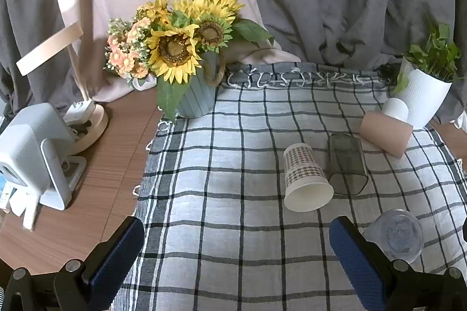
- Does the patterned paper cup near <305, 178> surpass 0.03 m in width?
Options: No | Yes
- Yes
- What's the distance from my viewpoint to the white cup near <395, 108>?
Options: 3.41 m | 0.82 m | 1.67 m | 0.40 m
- 0.40 m
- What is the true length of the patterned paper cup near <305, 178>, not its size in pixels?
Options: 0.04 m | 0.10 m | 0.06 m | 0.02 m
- 0.10 m
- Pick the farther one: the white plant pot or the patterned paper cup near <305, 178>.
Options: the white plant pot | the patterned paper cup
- the white plant pot
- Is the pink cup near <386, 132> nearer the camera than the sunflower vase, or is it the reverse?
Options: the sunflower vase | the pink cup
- the pink cup
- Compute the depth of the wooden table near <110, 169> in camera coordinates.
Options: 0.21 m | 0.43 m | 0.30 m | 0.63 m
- 0.43 m
